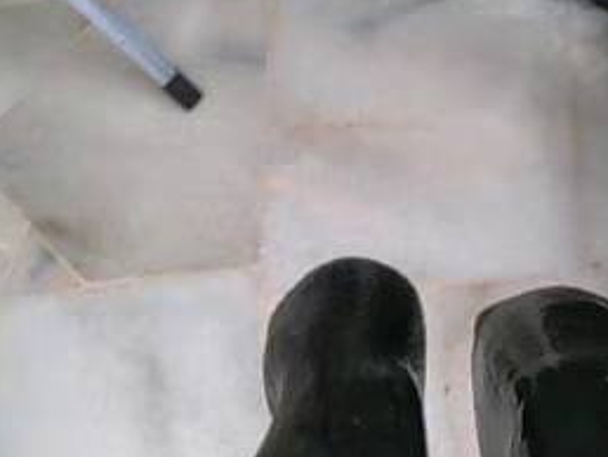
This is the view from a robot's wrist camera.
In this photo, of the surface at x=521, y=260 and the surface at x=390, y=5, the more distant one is the surface at x=390, y=5.
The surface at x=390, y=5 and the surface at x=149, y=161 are 25.6 centimetres apart.
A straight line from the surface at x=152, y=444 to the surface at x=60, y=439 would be 8.6 centimetres long.
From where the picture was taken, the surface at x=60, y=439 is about 82.5 centimetres away.
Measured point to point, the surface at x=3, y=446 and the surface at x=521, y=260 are 47.1 centimetres apart.
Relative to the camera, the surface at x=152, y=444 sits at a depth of 79.7 centimetres.
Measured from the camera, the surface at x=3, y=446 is 84.0 centimetres away.
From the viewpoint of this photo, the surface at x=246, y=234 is 82.7 centimetres away.
